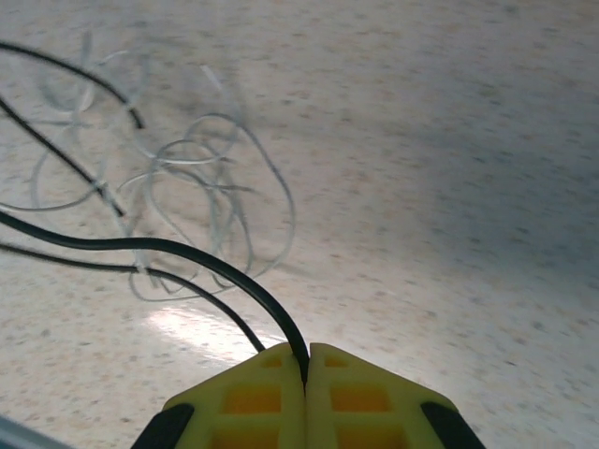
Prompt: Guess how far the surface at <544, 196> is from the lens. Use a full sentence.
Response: The depth of the surface at <544, 196> is 16.4 cm.

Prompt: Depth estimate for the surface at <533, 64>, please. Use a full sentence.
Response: From where the picture was taken, the surface at <533, 64> is about 16.3 cm away.

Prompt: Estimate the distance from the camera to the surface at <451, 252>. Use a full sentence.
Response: The distance from the camera to the surface at <451, 252> comes out to 17.3 cm.

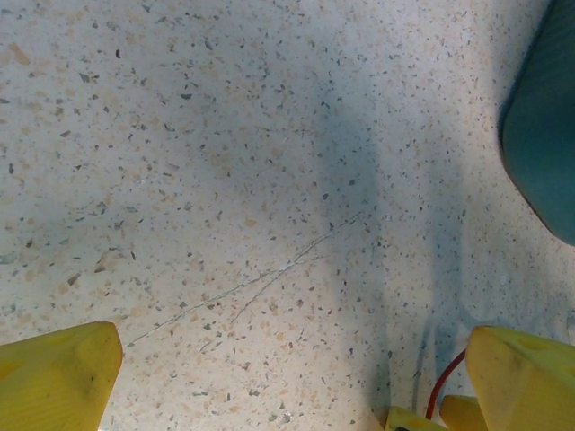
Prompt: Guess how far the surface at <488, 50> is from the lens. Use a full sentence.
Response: The depth of the surface at <488, 50> is 25.2 cm.

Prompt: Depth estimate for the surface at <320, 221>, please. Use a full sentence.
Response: From where the picture was taken, the surface at <320, 221> is about 17.4 cm away.

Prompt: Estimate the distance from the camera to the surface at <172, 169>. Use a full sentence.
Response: The distance from the camera to the surface at <172, 169> comes out to 14.0 cm.

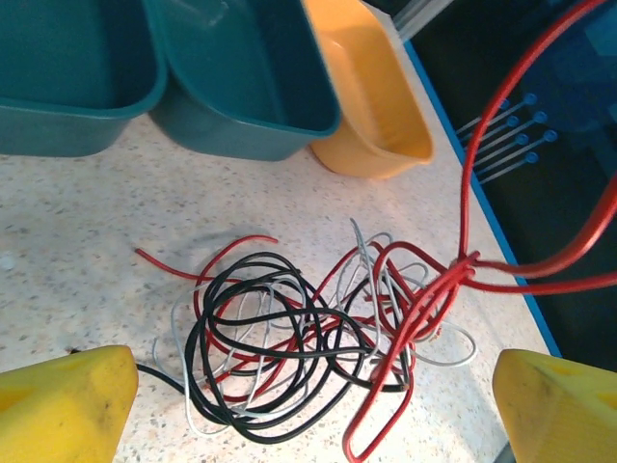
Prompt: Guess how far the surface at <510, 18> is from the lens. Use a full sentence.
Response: The depth of the surface at <510, 18> is 65.0 cm.

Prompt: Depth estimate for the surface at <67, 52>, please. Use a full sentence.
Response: From where the picture was taken, the surface at <67, 52> is about 26.0 cm away.

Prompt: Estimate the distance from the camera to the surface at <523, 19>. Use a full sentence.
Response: The distance from the camera to the surface at <523, 19> comes out to 63.6 cm.

